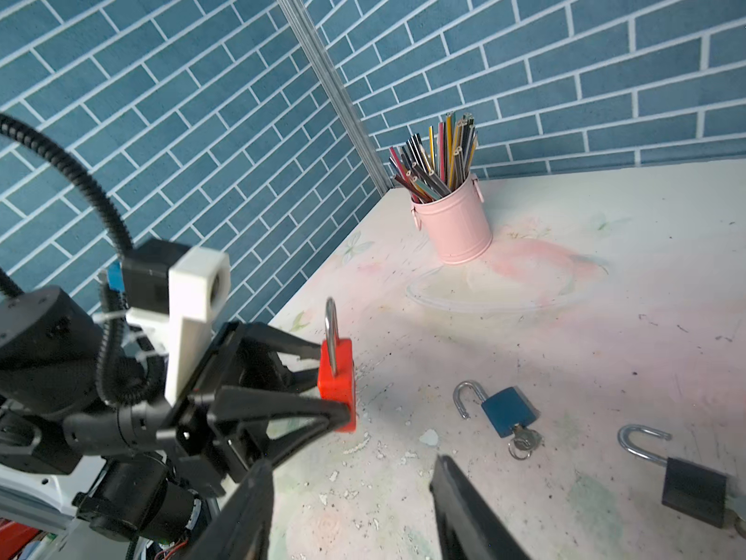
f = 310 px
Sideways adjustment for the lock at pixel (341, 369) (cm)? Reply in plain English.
Compared with the fingertips, the lock at pixel (341, 369) sits off to the side by 0.2 centimeters left.

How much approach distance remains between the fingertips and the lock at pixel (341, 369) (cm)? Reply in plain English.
Ignoring sideways offset, the lock at pixel (341, 369) is ahead of the fingertips along the tool axis by 9.3 centimeters.

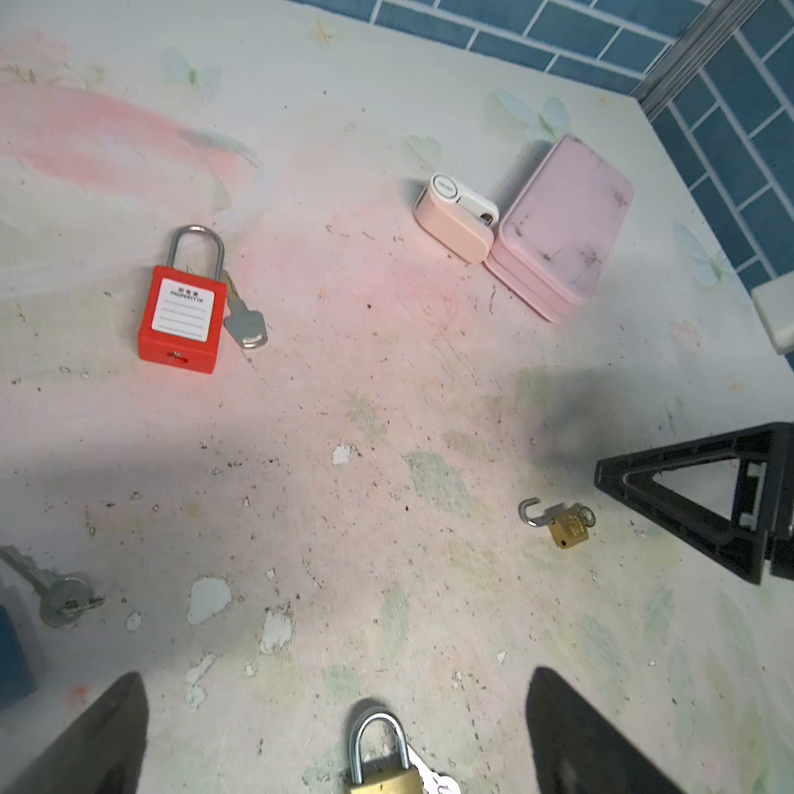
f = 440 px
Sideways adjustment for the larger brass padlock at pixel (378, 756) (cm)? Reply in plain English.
Compared with the fingertips, the larger brass padlock at pixel (378, 756) sits off to the side by 2.3 centimeters right.

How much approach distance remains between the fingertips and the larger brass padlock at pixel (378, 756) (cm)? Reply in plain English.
Ignoring sideways offset, the larger brass padlock at pixel (378, 756) is ahead of the fingertips along the tool axis by 6.2 centimeters.

